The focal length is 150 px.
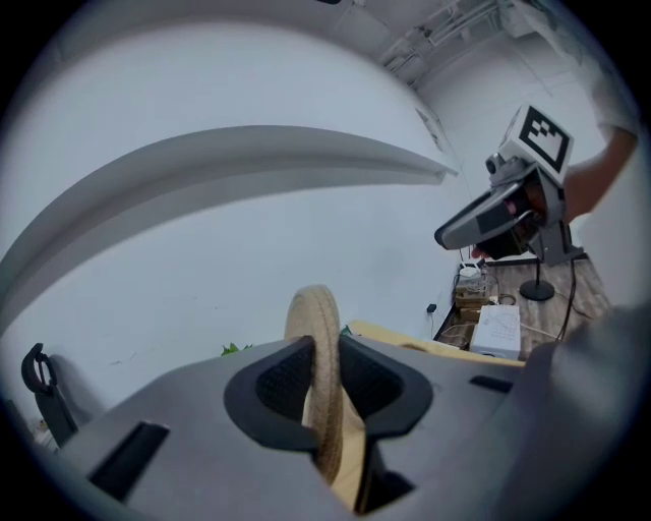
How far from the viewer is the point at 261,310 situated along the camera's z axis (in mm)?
483

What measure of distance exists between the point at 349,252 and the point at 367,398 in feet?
2.06

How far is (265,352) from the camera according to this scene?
0.08 m

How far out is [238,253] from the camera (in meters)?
0.46

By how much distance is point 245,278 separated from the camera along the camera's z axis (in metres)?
0.47

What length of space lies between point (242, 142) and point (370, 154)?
0.69m

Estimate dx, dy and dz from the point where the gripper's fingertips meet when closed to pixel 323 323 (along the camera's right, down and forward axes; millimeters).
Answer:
(-10, -6, 3)

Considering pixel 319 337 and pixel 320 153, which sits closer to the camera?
pixel 319 337

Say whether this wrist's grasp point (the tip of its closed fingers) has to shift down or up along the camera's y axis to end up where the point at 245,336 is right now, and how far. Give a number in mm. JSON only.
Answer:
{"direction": "down", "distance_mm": 197}

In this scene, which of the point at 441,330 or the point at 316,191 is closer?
the point at 316,191

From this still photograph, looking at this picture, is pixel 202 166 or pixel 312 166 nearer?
pixel 202 166

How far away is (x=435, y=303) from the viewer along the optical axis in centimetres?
112.2

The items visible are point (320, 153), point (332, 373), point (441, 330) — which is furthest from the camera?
point (441, 330)

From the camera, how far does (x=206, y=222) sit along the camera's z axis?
0.42 m

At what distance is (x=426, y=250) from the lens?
3.537 feet

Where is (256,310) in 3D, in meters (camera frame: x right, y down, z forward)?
(-0.231, 0.167, 0.475)

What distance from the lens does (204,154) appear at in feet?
1.16

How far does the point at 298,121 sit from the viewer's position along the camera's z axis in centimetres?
41.2

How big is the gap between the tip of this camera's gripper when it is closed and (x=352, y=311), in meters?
0.59

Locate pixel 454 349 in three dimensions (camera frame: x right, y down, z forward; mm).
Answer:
(349, 242, 312)

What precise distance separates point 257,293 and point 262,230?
218 millimetres

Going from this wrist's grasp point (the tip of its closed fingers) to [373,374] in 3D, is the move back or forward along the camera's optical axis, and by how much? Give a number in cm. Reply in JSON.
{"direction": "back", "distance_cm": 3.8}

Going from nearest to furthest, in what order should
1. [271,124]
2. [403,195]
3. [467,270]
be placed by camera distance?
[271,124]
[403,195]
[467,270]

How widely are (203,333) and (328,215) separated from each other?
2.088 feet

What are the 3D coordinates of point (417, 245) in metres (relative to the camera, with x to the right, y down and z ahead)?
(0.657, -0.109, 1.007)

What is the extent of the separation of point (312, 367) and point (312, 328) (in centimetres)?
3.0

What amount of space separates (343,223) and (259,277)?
422 millimetres
